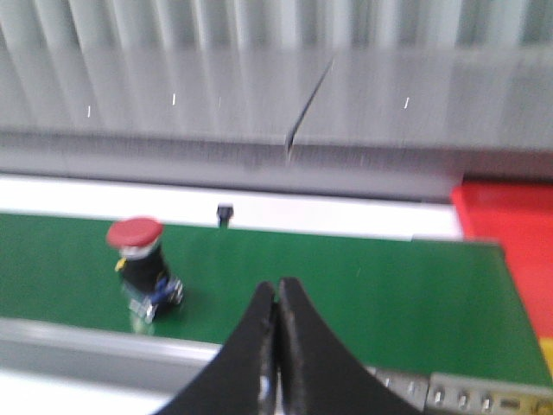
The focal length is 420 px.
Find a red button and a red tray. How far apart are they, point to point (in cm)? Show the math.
Red button: at (138, 259), depth ~ 30.1 cm
Red tray: at (510, 233), depth ~ 50.5 cm
Gap across the image ~ 37.3 cm
Depth gap = 50.5 - 30.1 = 20.4 cm
Distance = sqrt(gap across the image**2 + depth gap**2) = sqrt(37.3**2 + 20.4**2) = 42.5 cm
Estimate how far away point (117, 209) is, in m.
0.60
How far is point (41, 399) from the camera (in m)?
0.35
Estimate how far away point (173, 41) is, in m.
1.15
